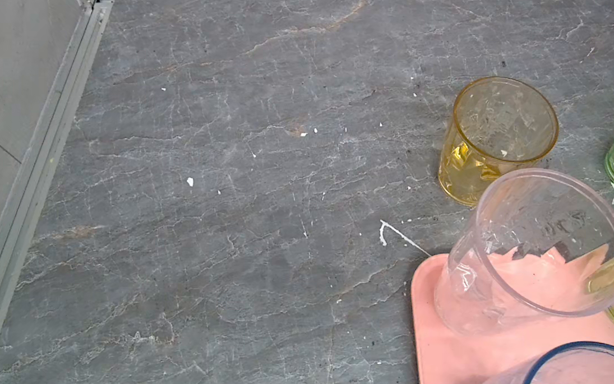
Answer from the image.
Guess how far pixel (37,368) is from the lens. Roughly is fine. 32 cm
How far from the camera would you say pixel (505,62) is? Roughly is fine. 46 cm
I'd like the distance from the camera to pixel (608,107). Roughly is fine. 42 cm
